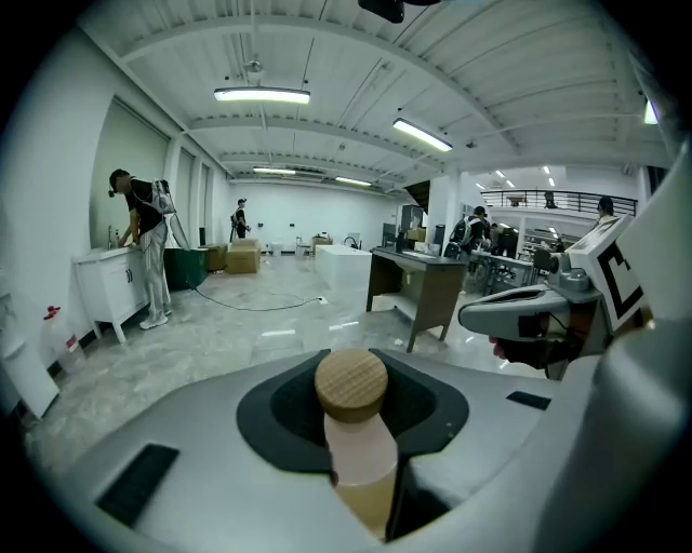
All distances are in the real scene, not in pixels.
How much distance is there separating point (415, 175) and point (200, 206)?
20.532 feet

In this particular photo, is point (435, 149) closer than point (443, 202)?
Yes

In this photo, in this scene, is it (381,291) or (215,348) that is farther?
(381,291)

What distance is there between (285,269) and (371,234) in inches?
135.90

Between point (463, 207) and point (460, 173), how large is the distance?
1.624 m

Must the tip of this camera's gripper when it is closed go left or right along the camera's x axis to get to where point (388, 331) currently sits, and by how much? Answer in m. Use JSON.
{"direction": "right", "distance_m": 0.411}

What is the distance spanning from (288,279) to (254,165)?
3893 mm

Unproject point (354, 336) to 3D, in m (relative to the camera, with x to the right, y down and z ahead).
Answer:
(0.061, 0.592, 1.470)

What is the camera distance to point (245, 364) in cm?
97.7

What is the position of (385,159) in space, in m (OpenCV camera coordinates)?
(1.028, -3.105, 3.861)

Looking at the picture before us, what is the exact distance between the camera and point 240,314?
1.615 m

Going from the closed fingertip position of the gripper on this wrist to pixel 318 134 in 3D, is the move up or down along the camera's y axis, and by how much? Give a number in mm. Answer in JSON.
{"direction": "up", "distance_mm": 2769}

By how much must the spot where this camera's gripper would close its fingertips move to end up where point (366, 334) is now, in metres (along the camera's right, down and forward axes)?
(0.170, 0.536, 1.405)

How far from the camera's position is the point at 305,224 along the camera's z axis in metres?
5.518

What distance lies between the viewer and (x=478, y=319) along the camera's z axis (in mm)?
137

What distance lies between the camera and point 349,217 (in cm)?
577.8

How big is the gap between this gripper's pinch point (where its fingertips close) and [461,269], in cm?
144.8

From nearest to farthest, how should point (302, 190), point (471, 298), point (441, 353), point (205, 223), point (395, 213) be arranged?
point (441, 353)
point (471, 298)
point (205, 223)
point (302, 190)
point (395, 213)

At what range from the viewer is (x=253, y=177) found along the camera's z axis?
15.213ft

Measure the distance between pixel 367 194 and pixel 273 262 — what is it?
4.268 meters

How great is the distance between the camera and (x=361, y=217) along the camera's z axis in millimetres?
5784

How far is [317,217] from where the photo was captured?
5.558 metres

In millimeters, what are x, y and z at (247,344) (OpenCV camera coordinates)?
(-842, 595, 1185)

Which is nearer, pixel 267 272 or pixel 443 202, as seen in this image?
pixel 267 272

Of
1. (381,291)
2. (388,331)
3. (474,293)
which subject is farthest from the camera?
(474,293)

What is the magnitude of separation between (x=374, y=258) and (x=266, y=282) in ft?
6.516

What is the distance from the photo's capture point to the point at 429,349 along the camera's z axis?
1328 mm
